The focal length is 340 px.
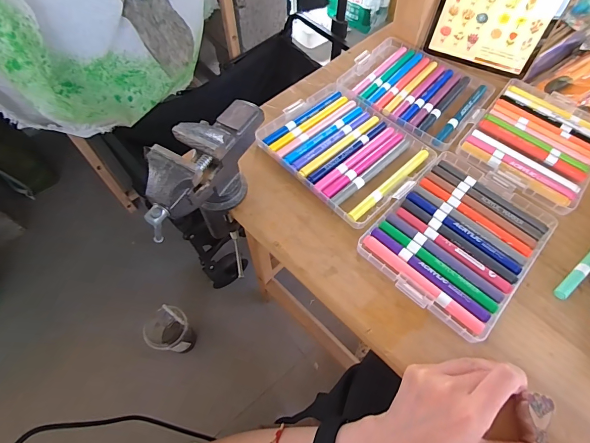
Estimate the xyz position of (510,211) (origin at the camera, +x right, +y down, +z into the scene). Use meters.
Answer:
(0.243, -0.011, 0.377)

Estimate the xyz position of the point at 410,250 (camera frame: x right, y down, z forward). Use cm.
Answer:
(12.2, 3.0, 35.6)

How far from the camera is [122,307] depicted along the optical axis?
0.995 meters

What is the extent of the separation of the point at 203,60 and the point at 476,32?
1.130 m

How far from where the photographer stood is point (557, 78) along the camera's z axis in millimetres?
1062

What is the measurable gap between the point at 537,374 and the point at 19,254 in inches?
48.35

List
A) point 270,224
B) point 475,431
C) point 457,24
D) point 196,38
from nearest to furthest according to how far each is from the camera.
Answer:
point 475,431, point 270,224, point 457,24, point 196,38

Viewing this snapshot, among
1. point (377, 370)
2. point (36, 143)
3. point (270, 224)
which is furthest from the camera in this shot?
point (36, 143)

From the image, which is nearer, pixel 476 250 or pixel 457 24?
pixel 476 250

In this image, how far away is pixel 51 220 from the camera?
1.040 meters

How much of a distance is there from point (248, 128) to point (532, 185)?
33.5 centimetres

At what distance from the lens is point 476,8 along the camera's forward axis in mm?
467

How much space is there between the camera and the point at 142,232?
1071 mm

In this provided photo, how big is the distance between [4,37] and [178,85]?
32.4 cm

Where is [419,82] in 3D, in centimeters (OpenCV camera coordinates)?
(17.9, -19.9, 48.4)

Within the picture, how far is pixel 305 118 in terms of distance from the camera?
17.76 inches

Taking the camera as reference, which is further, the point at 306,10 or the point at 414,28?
the point at 306,10

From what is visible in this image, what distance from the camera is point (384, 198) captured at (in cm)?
38.9

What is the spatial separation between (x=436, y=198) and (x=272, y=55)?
75.2 centimetres

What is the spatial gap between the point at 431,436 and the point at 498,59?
50.5 centimetres

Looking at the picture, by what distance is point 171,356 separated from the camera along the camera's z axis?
911 millimetres

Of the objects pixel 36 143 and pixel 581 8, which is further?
pixel 581 8

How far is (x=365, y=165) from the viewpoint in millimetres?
414
